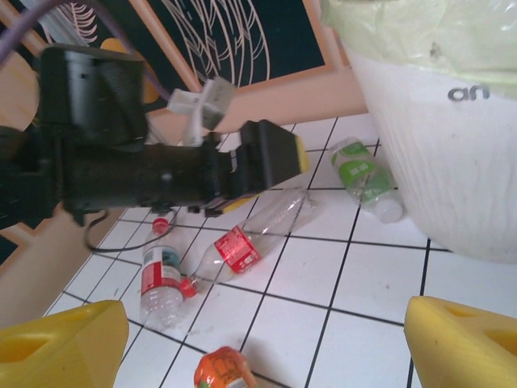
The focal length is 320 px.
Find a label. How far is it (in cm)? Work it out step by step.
Position in the image: (234, 246)
Endpoints: (225, 234), (249, 267)
Apparent size = sqrt((249 - 225)**2 + (267 - 234)**2) = 41 px
Real size ~ 6.0 cm
Distance from the camera = focal length * real size / apparent size = 320 * 6.0 / 41 = 46.8 cm
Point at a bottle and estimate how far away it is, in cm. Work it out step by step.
Position in the image: (368, 182)
Endpoints: (351, 196), (383, 168)
Apparent size = sqrt((383 - 351)**2 + (196 - 168)**2) = 43 px
Real size ~ 5.8 cm
Distance from the camera = focal length * real size / apparent size = 320 * 5.8 / 43 = 43.2 cm
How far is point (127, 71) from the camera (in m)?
0.221
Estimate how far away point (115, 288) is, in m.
0.623
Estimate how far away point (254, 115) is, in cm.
76.3
